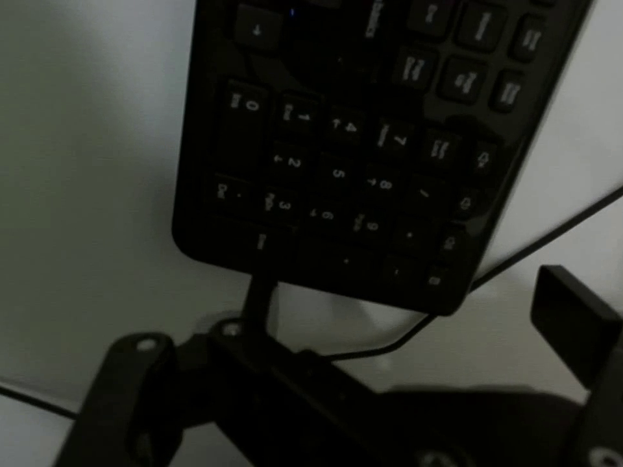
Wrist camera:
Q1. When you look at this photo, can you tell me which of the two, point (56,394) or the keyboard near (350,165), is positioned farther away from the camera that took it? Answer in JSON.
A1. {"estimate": "point (56,394)"}

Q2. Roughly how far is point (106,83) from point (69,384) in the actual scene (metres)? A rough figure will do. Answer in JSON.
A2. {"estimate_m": 0.17}

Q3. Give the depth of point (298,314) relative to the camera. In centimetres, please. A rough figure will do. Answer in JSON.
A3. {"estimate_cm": 25}

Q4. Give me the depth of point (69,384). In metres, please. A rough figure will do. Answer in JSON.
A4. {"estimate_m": 0.26}

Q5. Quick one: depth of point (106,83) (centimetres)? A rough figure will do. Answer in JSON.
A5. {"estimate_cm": 19}

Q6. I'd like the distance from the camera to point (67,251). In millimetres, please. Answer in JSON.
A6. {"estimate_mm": 226}

